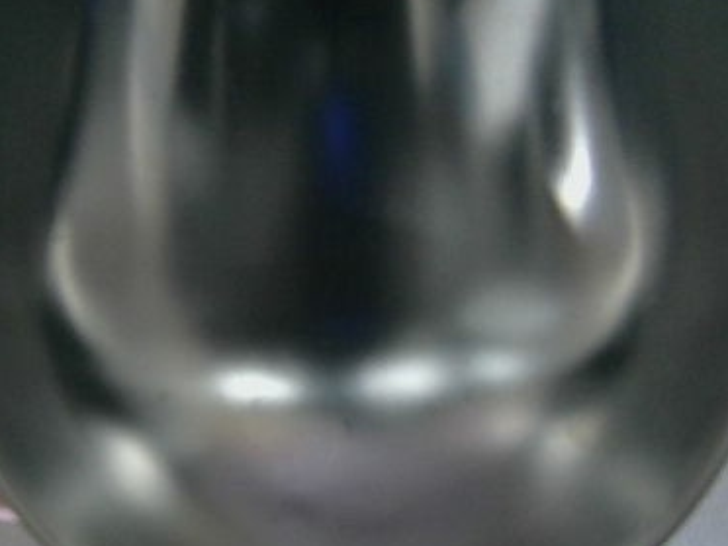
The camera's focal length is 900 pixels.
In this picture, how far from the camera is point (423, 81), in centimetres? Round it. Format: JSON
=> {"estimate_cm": 12}
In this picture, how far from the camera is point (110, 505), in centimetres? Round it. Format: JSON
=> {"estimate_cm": 11}
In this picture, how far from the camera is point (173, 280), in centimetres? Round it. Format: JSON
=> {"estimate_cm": 11}
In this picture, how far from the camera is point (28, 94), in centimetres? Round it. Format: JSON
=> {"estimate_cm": 11}
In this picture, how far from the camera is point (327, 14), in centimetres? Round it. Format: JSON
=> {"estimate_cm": 12}
